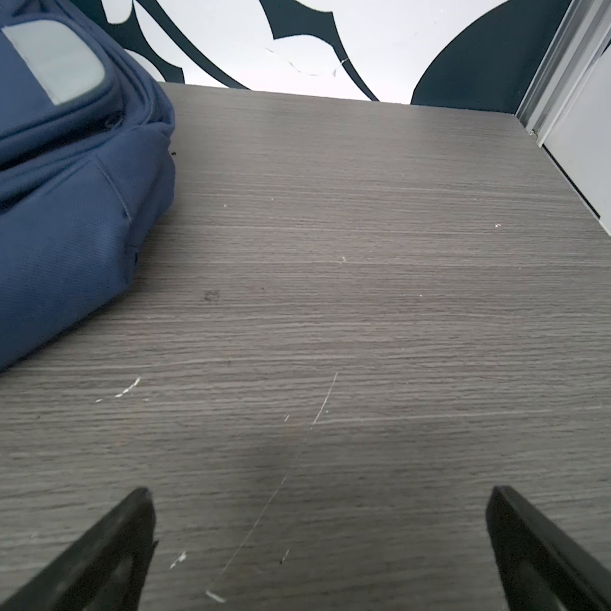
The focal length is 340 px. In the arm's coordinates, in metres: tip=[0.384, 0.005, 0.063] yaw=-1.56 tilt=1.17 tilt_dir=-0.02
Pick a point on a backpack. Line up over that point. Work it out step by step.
Backpack: at (15, 123)
Where the gripper would land: (325, 536)
Offset right in the image ~ -0.145 m
Offset up in the image ~ 0.132 m
Image right, in the arm's axes = (cos(yaw), sin(yaw)) = (cos(-1.56), sin(-1.56)) = (0.011, -1.000)
Image up, in the arm's axes = (-sin(yaw), cos(yaw)) = (1.000, 0.011)
Move = offset right * image right + offset up * image up = -0.145 * (0.011, -1.000) + 0.132 * (1.000, 0.011) = (0.130, 0.146) m
Target = tip + move = (0.384, 0.005) + (0.130, 0.146) = (0.514, 0.151) m
Distance to move = sqrt(0.130**2 + 0.146**2) = 0.195 m
Lined up before the move (within 0.02 m)? 0.195 >= 0.02, so no
